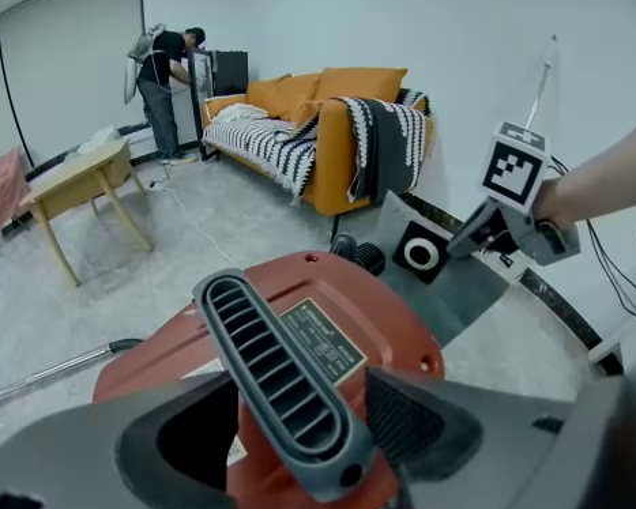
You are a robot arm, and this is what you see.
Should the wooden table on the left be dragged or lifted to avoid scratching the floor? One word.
Lifted
Which one is more in the foreground, the bag at <459, 300> or pixel <239, 289>?
pixel <239, 289>
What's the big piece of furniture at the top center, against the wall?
It's an orange sofa with patterned throws on it.
Judging from the image, how far is the point at <398, 334> from the orange sofa at <322, 129>? Round it.
65 centimeters
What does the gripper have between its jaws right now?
The grey slotted handle on the reddish-brown appliance
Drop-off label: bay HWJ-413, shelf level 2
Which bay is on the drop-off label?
The label says bay HWJ-413.
